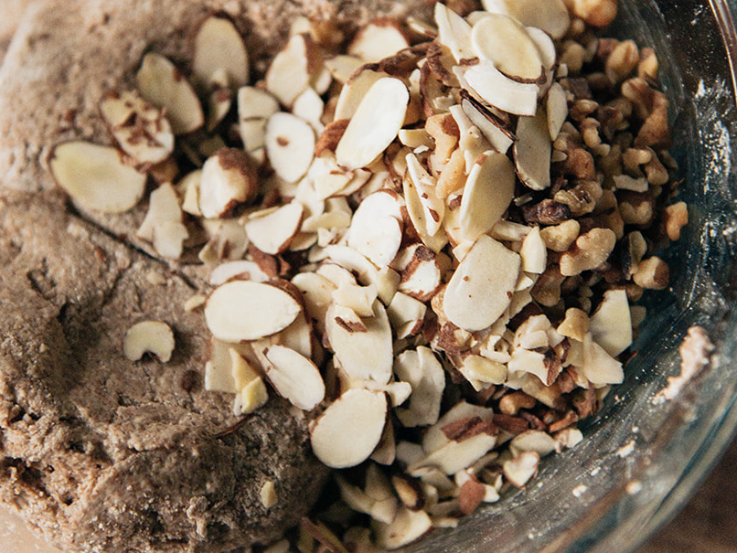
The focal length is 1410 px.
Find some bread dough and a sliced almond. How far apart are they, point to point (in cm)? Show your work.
Bread dough: pixel (88, 284), depth: about 29.8 cm
Sliced almond: pixel (97, 176), depth: about 30.6 cm
Offset in the image plane: about 2.3 cm
Depth offset = 30.6 - 29.8 = 0.8 cm
Total distance = sqrt(offset in the image plane^2 + depth offset^2) = sqrt(2.3^2 + 0.8^2) = 2.4 cm
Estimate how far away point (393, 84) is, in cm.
28.6
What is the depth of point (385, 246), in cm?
28.6
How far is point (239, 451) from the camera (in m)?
0.286
